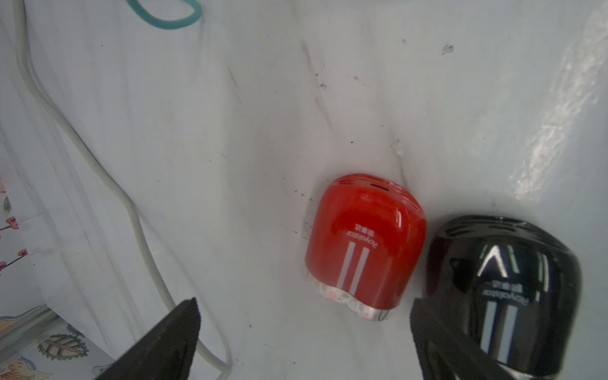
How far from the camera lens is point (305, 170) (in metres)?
0.150

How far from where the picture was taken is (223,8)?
0.447ft

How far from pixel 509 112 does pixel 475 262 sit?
0.063 meters

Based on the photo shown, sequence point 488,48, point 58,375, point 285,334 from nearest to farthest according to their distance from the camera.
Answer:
point 488,48 < point 285,334 < point 58,375

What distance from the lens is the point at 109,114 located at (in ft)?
0.684

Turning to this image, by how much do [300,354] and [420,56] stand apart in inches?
8.79

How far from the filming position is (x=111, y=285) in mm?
319

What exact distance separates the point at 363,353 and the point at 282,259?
88 mm

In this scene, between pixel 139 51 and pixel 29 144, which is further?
pixel 29 144

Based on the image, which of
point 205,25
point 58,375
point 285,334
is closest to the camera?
point 205,25

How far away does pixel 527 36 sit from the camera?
91 millimetres

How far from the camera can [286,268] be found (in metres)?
0.185

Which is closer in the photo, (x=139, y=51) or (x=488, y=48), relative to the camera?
(x=488, y=48)

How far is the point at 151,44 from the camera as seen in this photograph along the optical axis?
16.5 centimetres

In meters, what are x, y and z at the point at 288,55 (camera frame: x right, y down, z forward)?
(-0.009, -0.071, 0.131)

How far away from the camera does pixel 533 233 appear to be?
10.2cm

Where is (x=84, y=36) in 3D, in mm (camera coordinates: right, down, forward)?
(-178, -117, 190)

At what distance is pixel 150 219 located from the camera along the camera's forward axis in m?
0.235

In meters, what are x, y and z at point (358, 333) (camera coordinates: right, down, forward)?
(0.040, 0.097, 0.178)

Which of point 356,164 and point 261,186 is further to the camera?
point 261,186

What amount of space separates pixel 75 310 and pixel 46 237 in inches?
5.06

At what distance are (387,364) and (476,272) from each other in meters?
0.113
